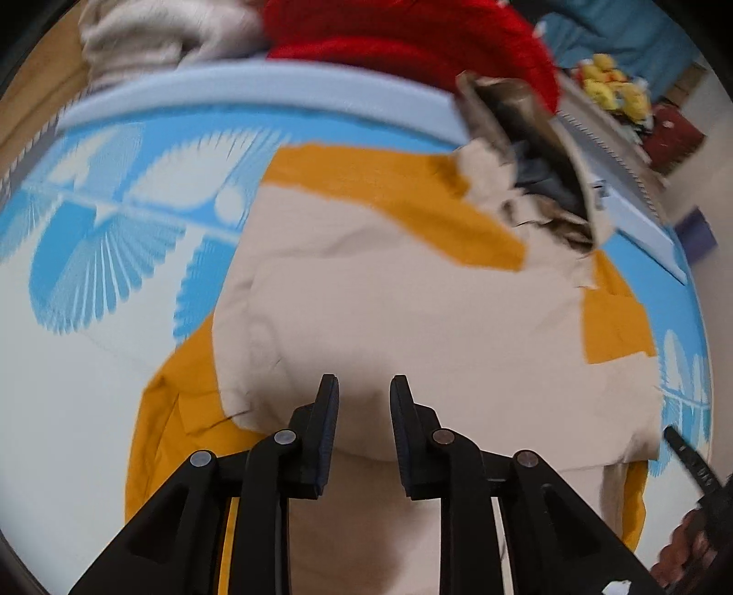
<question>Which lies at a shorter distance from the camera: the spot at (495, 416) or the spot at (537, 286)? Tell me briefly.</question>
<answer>The spot at (495, 416), it seems.</answer>
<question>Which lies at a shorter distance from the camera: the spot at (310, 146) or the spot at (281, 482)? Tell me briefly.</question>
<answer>The spot at (281, 482), it seems.</answer>
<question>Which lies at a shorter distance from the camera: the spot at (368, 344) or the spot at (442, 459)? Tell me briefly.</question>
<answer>The spot at (442, 459), it seems.</answer>
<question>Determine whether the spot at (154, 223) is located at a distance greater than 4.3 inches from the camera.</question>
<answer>Yes.</answer>
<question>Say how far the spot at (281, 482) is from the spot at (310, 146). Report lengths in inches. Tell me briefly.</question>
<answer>Straight line: 11.7 inches.</answer>
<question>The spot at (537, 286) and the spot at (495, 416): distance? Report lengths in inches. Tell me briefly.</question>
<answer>My estimate is 5.6 inches.</answer>
